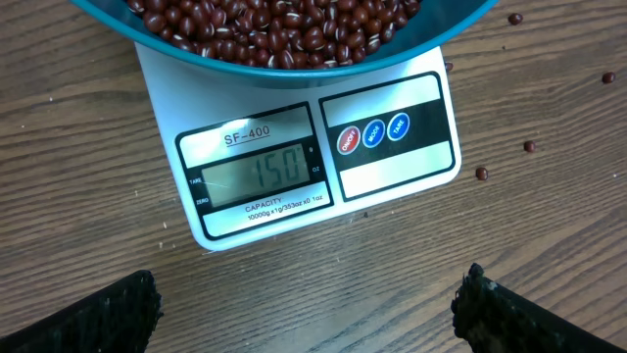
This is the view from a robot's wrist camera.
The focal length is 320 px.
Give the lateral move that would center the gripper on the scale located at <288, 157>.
Roughly 1.3 centimetres to the left.
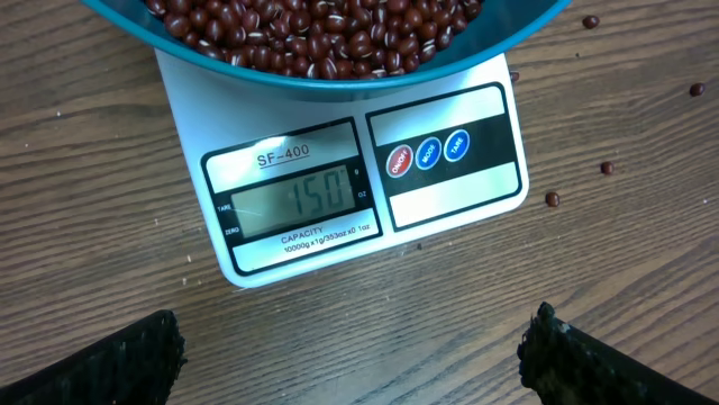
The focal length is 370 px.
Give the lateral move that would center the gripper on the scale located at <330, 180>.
Roughly 1.3 centimetres to the left.
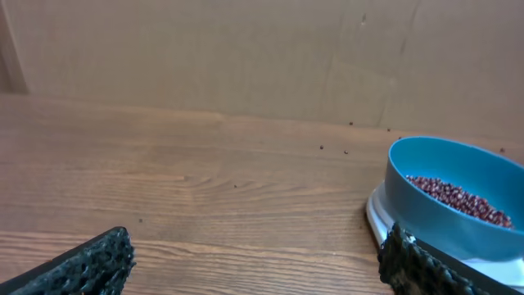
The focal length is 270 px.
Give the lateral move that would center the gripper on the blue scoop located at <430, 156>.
Roughly 22.6 centimetres to the right.
